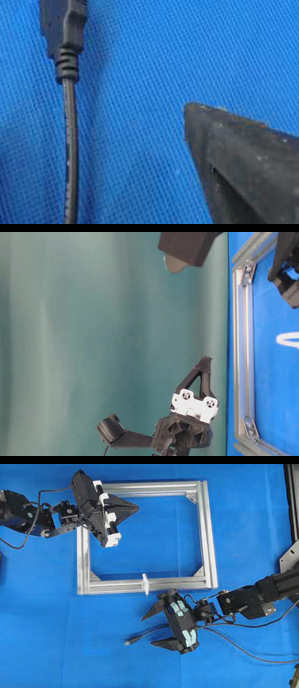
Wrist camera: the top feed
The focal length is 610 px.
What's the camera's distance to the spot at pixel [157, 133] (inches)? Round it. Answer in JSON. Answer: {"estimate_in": 7}
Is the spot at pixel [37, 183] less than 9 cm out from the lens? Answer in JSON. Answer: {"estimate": false}
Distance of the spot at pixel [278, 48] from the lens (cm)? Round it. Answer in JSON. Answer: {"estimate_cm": 20}
